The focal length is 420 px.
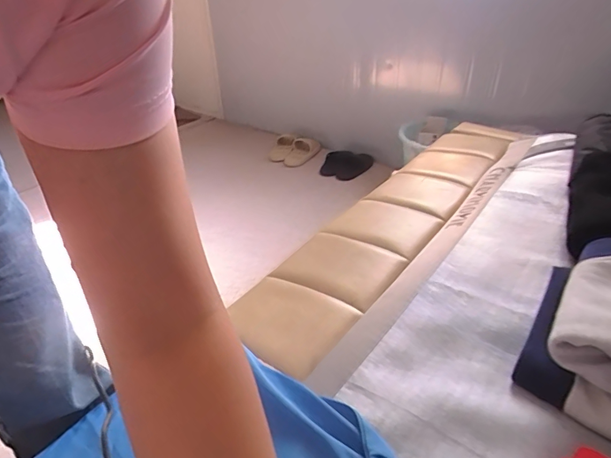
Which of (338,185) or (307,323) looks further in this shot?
(338,185)

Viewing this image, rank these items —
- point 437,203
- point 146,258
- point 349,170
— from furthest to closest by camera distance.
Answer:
1. point 349,170
2. point 437,203
3. point 146,258

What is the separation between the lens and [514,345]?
1.725 ft

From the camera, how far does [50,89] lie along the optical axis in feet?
0.588

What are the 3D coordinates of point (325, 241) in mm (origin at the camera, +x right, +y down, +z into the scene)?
(37, 24, 794)

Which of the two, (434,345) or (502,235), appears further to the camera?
(502,235)

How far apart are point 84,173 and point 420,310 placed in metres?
0.492

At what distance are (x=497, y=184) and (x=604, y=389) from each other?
549 millimetres

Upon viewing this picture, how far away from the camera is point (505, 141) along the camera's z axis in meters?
1.109

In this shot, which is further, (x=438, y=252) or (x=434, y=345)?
(x=438, y=252)

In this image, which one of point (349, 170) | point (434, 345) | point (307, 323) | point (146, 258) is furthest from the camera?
point (349, 170)

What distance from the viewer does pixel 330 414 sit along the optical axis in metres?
0.449

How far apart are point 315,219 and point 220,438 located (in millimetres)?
1405

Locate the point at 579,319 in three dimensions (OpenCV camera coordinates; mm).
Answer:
(283, 94, 435)

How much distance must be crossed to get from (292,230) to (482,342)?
3.677 ft

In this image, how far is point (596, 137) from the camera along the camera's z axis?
2.836 feet

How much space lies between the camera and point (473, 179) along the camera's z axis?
95.5 cm

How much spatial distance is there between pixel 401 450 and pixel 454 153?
2.733 feet

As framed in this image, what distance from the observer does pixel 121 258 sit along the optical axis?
0.216m

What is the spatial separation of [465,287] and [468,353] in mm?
118

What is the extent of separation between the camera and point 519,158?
1019 mm

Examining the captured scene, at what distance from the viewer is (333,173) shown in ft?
6.380

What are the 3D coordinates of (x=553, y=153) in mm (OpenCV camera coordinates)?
(570, -173, 965)
